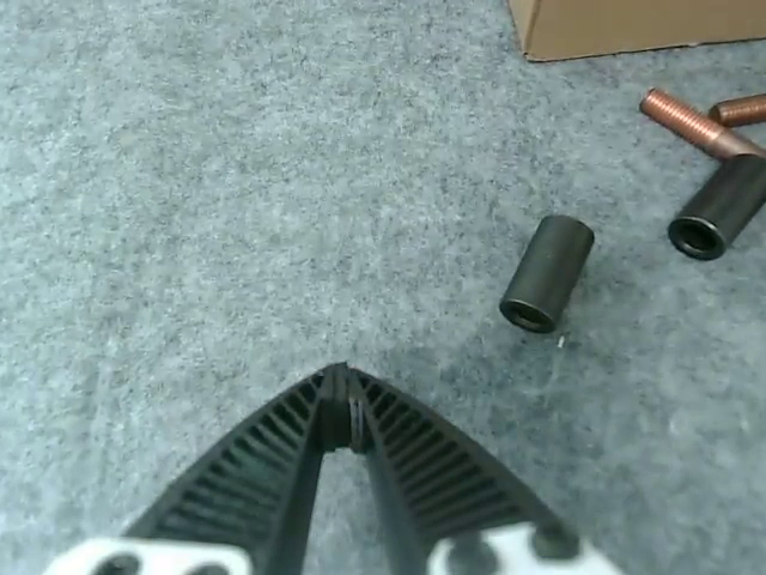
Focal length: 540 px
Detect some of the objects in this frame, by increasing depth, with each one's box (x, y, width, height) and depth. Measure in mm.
- black metal cylinder: [500, 216, 95, 117], 161 mm
- black metal cylinder: [668, 155, 98, 105], 166 mm
- copper threaded rod: [709, 95, 57, 32], 192 mm
- copper threaded rod: [640, 89, 126, 70], 193 mm
- brown cardboard box: [509, 0, 257, 61], 200 mm

